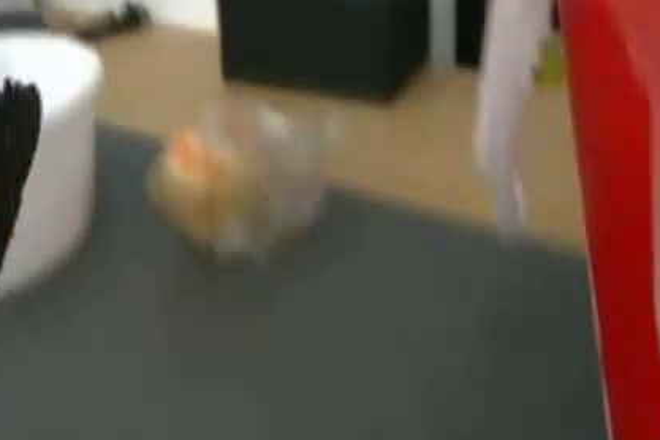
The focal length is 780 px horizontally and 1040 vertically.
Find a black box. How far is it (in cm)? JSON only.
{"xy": [328, 19], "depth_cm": 77.6}
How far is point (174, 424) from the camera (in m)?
0.46
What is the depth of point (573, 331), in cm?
50.1
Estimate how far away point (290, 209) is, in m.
0.57
